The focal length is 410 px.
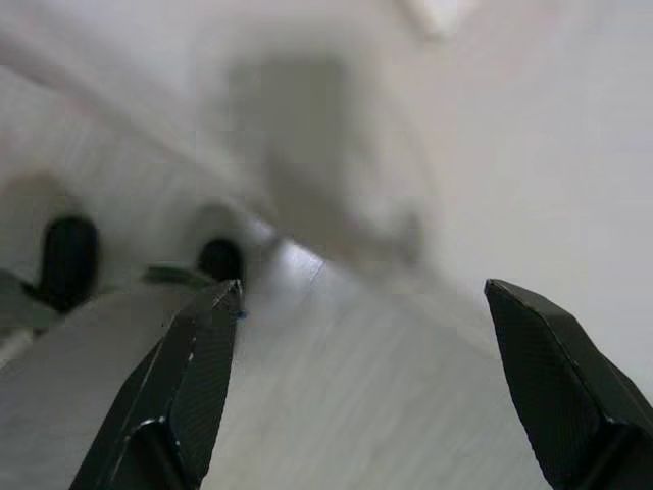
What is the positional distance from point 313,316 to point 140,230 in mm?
293

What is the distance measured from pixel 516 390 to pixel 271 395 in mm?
633

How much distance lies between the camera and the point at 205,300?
0.095 metres

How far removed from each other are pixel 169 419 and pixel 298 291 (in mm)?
599

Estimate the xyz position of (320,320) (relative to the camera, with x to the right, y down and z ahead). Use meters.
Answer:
(-0.009, 0.129, 0.672)

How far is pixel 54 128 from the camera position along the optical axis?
0.576 m

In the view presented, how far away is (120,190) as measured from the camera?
0.589 metres

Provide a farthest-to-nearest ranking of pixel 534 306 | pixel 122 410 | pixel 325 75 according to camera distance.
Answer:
pixel 325 75 > pixel 534 306 > pixel 122 410

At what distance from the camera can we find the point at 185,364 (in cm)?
7.4

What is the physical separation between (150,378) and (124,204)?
0.585 m

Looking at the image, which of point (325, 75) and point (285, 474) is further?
point (285, 474)

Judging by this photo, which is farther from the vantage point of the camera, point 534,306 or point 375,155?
point 375,155

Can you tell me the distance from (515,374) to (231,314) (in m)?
0.070

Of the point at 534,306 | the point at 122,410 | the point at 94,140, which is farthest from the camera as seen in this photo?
the point at 94,140

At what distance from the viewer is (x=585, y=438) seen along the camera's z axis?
6.8cm

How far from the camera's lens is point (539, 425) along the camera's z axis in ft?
0.273

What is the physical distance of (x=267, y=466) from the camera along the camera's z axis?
68.2 centimetres

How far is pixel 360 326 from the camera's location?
0.684 m

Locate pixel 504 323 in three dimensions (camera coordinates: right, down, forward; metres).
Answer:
(0.044, 0.020, 0.102)

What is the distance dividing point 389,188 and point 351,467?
0.651 meters

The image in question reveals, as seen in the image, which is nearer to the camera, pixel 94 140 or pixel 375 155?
pixel 375 155

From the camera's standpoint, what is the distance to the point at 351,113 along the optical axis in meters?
0.193

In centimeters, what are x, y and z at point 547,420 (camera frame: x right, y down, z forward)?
(4.3, 3.5, 8.0)
